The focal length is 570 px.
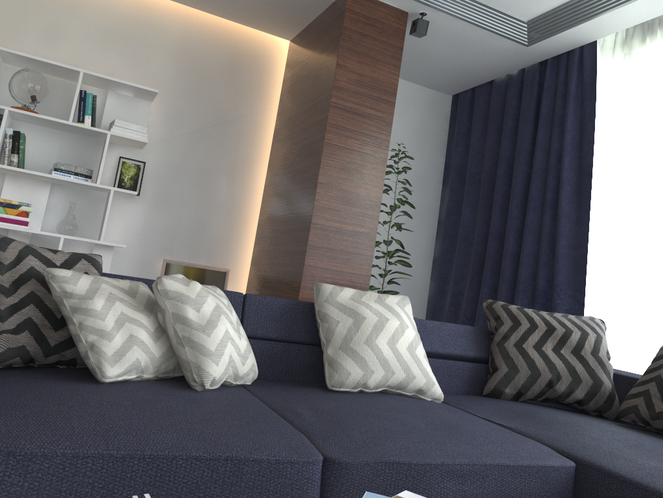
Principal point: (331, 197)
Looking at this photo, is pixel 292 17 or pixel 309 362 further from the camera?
pixel 292 17

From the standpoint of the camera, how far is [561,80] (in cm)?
405

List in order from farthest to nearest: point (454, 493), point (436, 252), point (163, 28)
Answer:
point (436, 252) → point (163, 28) → point (454, 493)

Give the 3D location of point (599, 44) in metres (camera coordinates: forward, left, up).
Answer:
(3.89, -1.82, 1.04)

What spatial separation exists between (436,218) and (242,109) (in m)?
1.93

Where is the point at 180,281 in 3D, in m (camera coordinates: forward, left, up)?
(1.86, 0.49, -0.27)

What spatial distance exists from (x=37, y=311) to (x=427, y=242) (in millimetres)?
3713

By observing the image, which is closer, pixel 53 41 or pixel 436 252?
pixel 53 41

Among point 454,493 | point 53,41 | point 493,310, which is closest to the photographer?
point 454,493

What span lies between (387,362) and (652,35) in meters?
2.78

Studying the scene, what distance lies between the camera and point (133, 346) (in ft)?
5.47

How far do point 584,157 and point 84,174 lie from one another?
328cm

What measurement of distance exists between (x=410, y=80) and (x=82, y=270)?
3.68 m

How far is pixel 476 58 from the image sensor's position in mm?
4351

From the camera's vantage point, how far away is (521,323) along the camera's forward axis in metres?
2.65

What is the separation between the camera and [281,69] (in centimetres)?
466

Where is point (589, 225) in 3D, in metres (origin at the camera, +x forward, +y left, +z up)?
(3.60, -1.62, -0.17)

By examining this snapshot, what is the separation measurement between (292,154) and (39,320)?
2.44 m

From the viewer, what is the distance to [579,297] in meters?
3.57

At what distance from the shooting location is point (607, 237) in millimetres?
3571

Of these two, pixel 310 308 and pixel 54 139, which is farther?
pixel 54 139

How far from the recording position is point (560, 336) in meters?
2.58

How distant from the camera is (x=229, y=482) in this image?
1.23 meters
